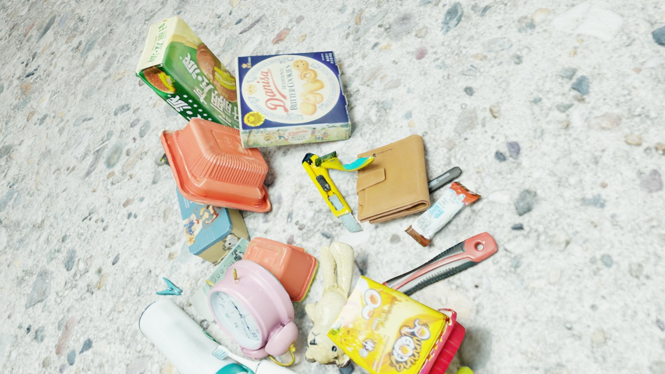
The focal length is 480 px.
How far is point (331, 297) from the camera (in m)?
0.583
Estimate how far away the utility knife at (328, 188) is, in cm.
75.7
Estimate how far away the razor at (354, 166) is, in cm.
72.7
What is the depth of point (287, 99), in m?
0.798
